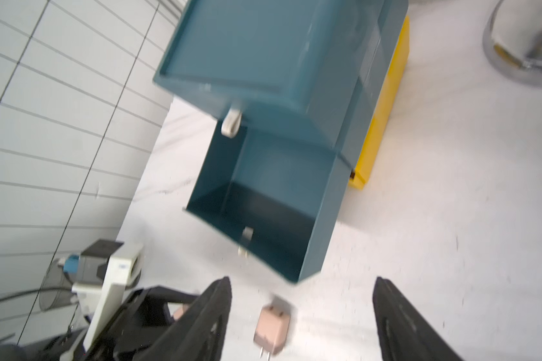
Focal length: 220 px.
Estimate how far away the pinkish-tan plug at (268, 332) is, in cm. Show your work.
True size ≈ 4.5 cm
Endpoints: (255, 329), (286, 337)
Apparent size = √((286 − 255)² + (337 − 329)²) = 32 px
Distance from the camera = focal length × true size / apparent size = 220 × 4.5 / 32 = 30.9 cm
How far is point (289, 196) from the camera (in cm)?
27.7
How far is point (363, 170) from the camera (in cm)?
28.4
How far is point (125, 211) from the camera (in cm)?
64.6
